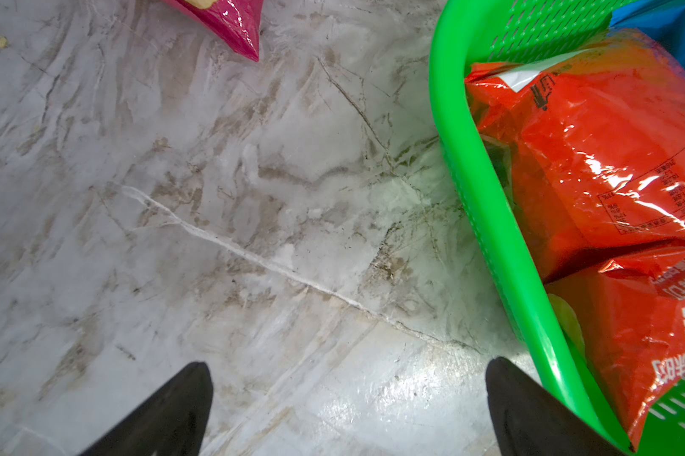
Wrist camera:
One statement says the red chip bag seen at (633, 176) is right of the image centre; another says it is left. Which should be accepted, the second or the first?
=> the first
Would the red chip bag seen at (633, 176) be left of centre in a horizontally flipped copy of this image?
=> yes
